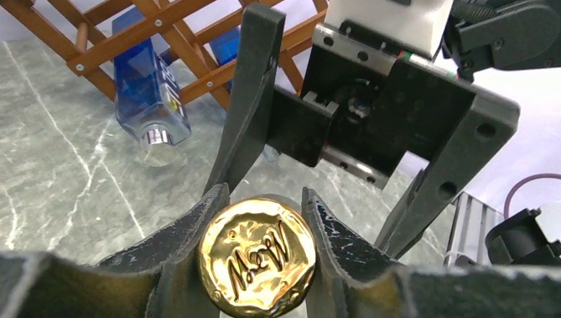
Query: Let me know the depth of the blue bottle at 146,87.
Options: 40 cm | 80 cm
Result: 40 cm
Query: Which is more close to camera, the spot at 256,49 or the spot at 186,289?
Options: the spot at 186,289 | the spot at 256,49
Result: the spot at 186,289
Query: Looking at this photo, what's the depth of the spot at 344,181?
Options: 28 cm | 57 cm
Result: 57 cm
Query: Depth estimate for the spot at 434,76, please.
Options: 10 cm | 6 cm | 29 cm | 17 cm
Result: 17 cm
Query: I want to know how far the spot at 309,46 is from the camera.
Options: 36 cm | 24 cm | 54 cm | 16 cm
Result: 54 cm
Query: Find the depth of the spot at 297,107.
Options: 10 cm | 5 cm | 22 cm | 2 cm
Result: 22 cm
Query: Camera distance of the spot at 242,171?
Options: 43 cm | 6 cm | 12 cm | 22 cm
Result: 22 cm
